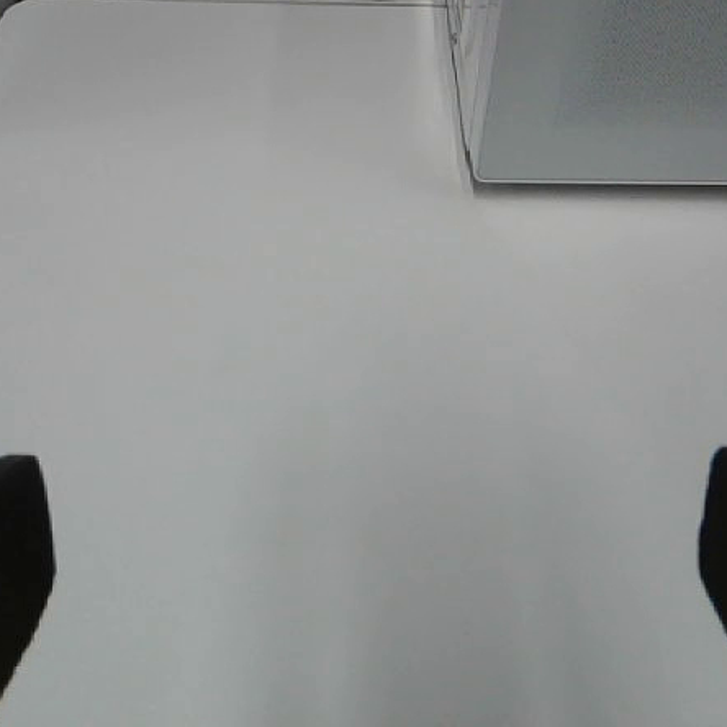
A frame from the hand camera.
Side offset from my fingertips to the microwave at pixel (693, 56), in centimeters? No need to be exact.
18 centimeters right

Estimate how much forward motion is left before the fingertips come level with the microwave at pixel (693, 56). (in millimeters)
~376 millimeters

